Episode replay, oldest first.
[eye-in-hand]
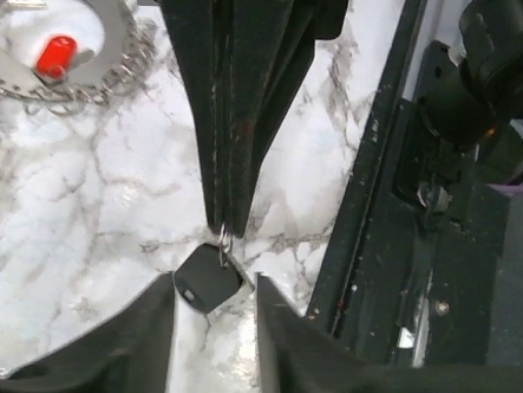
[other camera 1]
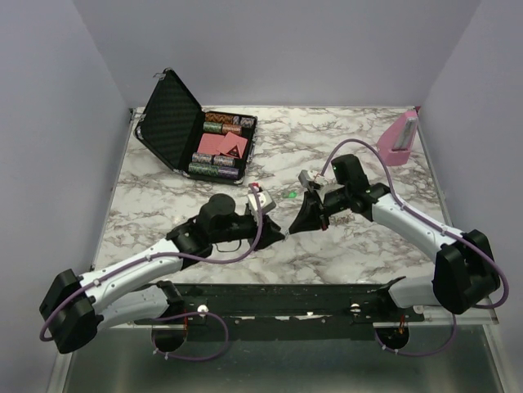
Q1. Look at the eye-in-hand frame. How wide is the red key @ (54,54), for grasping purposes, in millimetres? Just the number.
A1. 24

